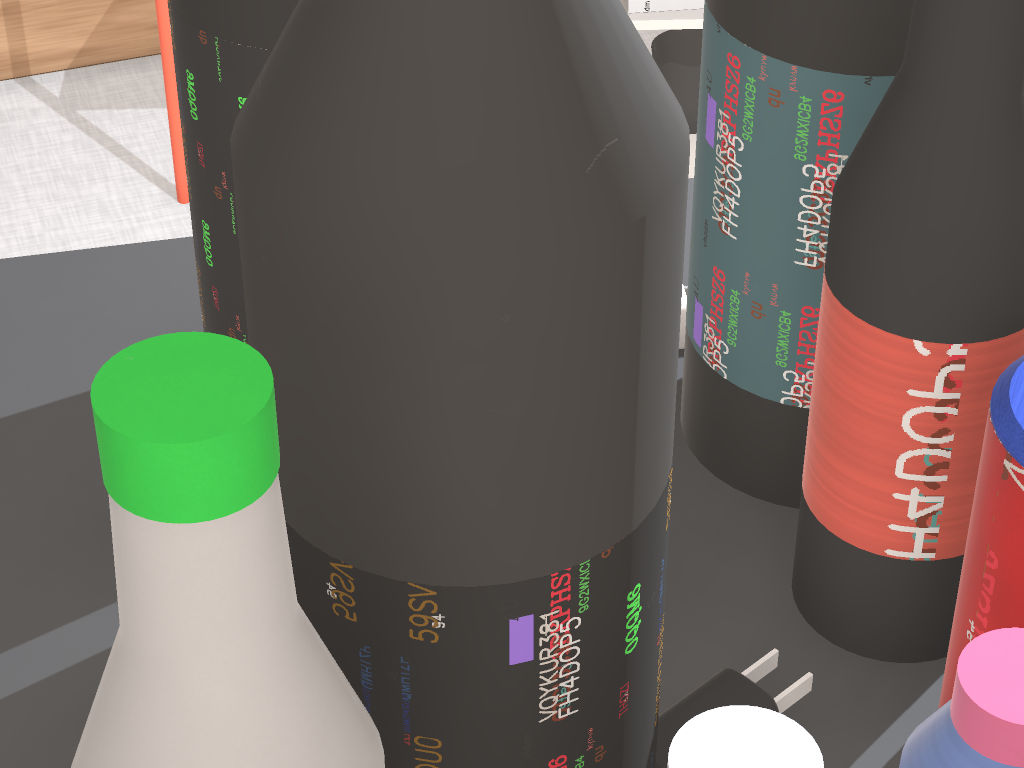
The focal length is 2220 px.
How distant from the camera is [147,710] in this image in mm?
391

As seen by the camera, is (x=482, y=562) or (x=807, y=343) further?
(x=807, y=343)

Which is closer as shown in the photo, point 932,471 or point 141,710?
point 141,710

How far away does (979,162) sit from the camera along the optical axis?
54.4 centimetres

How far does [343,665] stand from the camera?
46.3 centimetres

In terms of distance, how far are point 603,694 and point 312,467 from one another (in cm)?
8.6

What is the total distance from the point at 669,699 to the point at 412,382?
0.24 meters

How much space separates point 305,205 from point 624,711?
5.82 inches

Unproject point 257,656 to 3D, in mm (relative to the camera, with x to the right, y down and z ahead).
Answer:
(-44, 48, 387)

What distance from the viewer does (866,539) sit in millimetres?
614

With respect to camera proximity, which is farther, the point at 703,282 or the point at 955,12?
the point at 703,282

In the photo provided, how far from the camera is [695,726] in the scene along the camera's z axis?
1.426 ft

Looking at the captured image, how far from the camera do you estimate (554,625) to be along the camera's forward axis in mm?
450

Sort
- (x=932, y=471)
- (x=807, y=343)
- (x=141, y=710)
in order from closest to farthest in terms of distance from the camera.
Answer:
(x=141, y=710), (x=932, y=471), (x=807, y=343)

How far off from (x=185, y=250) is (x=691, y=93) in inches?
69.66

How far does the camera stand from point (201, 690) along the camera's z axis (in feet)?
1.27

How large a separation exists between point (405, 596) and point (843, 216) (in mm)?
187

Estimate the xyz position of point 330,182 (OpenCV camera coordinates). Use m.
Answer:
(-0.032, -0.036, 0.394)

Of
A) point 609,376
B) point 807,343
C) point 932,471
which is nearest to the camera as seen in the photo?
point 609,376

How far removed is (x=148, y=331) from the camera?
2.506 feet

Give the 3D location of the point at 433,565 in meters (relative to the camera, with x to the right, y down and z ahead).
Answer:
(-0.015, 0.036, 0.435)

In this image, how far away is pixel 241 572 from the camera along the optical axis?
375 mm

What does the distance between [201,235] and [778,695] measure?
0.722ft
